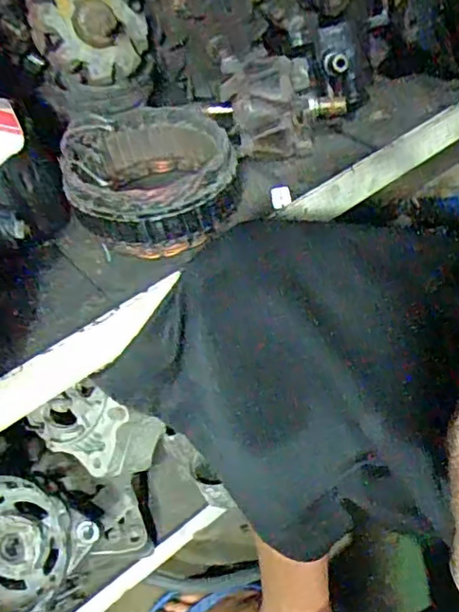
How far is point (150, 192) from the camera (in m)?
0.417
